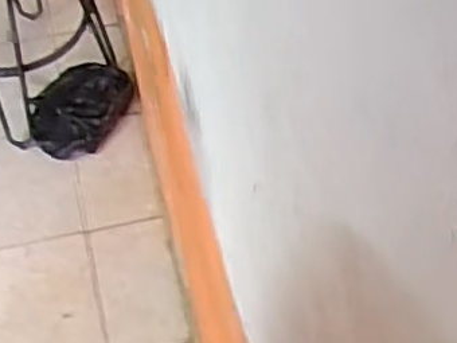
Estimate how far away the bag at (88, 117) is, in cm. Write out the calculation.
Endpoints: (28, 106), (131, 105)
Actual size ≈ 24.0 cm
Size in the image = √((131 - 28)² + (106 - 105)²) = 103 px
Focal length ≈ 800 px
Depth = focal length × actual size / size in the image = 800 × 24.0 / 103 = 186.4 cm
